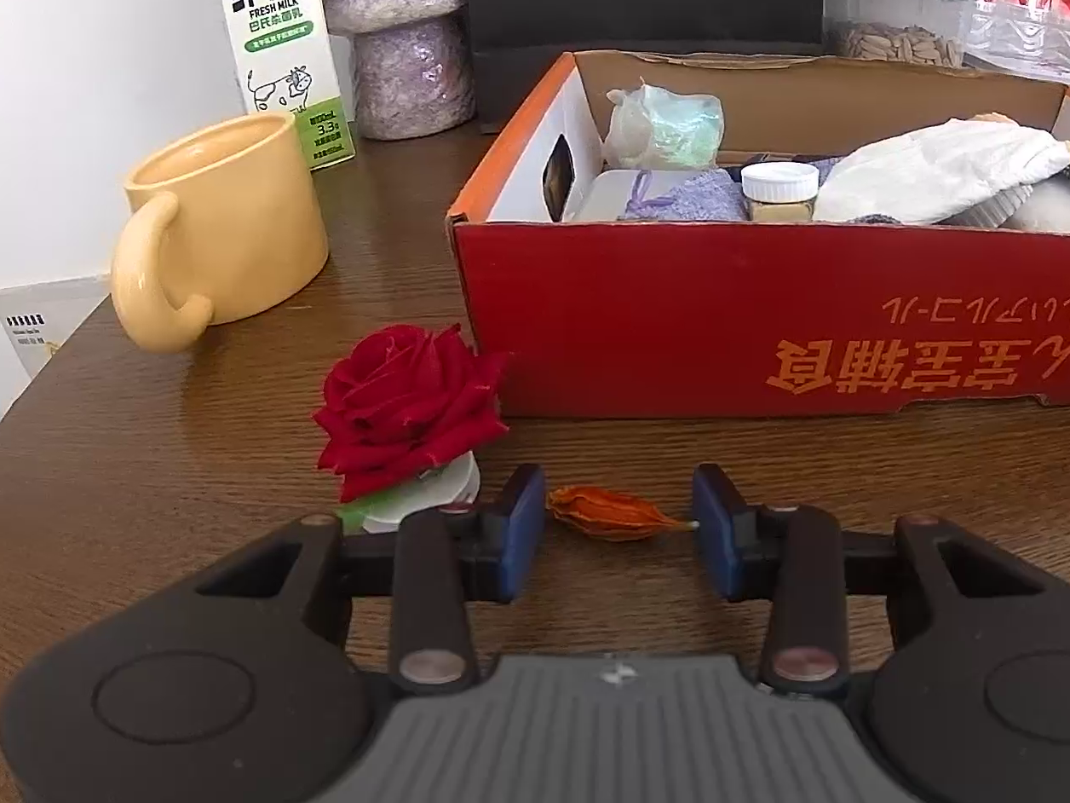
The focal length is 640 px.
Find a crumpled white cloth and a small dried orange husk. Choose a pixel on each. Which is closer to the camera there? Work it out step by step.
Crumpled white cloth: at (940, 173), depth ≈ 20.5 cm
Small dried orange husk: at (617, 516), depth ≈ 15.8 cm
Depths: 15.8 < 20.5
Answer: small dried orange husk
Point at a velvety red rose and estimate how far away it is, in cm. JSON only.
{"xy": [408, 407], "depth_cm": 15.3}
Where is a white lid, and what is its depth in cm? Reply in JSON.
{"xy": [781, 192], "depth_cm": 22.8}
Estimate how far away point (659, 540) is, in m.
0.163
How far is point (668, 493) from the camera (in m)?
0.176
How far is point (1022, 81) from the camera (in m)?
0.324
